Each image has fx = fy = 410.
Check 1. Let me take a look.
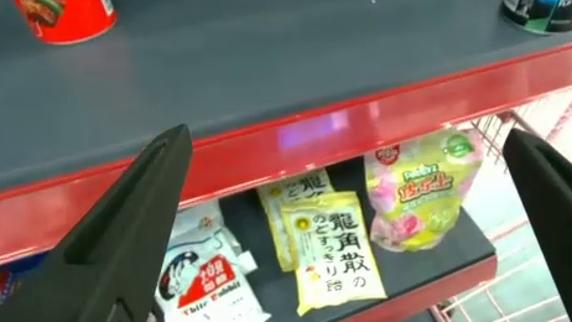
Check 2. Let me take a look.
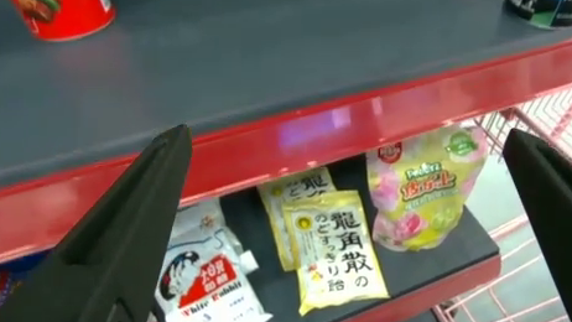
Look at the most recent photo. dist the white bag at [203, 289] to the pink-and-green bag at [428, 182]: 345 mm
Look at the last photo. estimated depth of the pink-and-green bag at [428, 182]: 557 mm
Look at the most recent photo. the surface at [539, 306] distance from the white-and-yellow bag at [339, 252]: 785 mm
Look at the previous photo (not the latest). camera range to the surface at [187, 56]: 317 mm
